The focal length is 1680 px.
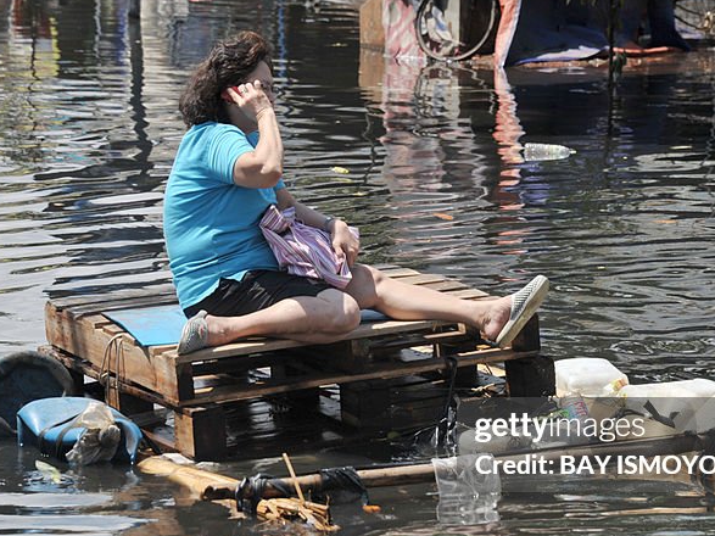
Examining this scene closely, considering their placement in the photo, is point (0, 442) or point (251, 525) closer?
point (251, 525)

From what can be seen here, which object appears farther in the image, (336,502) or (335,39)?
(335,39)

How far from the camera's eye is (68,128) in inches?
556

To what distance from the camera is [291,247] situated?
6415 mm

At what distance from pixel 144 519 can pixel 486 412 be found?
1.45 m

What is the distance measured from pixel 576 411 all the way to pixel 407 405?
0.76 metres

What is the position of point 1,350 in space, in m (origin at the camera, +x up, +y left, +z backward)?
(-0.38, 1.62, -7.64)

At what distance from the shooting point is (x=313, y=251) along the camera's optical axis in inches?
253

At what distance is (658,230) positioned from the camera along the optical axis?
1010cm

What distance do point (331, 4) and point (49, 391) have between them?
1917 cm

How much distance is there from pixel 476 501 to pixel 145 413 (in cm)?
161

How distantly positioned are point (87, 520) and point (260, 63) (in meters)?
1.95

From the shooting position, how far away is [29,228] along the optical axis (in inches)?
405

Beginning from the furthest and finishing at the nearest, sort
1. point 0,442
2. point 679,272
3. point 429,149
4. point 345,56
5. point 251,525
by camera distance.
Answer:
point 345,56 → point 429,149 → point 679,272 → point 0,442 → point 251,525

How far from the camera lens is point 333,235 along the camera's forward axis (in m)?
6.62

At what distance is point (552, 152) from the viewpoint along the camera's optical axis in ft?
42.3

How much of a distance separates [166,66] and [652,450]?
42.6ft

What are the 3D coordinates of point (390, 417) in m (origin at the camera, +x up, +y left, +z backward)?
(-0.58, -0.13, -6.51)

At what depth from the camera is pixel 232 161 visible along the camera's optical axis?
6.29 m

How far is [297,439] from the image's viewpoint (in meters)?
6.44

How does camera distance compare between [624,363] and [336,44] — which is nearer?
[624,363]

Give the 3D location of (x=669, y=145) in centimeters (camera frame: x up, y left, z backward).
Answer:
(97, -247, -1337)

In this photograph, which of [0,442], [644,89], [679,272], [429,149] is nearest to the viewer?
[0,442]
